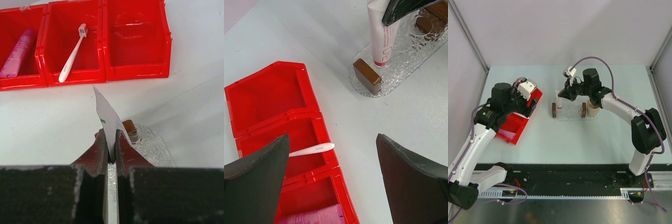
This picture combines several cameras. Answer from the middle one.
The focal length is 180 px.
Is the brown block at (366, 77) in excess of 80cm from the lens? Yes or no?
No
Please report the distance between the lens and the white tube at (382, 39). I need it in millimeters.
Approx. 246mm
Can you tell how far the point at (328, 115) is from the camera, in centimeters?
Approx. 41.8cm
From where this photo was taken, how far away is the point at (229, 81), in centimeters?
Approx. 49.5cm
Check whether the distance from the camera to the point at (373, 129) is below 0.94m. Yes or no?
Yes
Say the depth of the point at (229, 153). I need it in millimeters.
Approx. 458mm
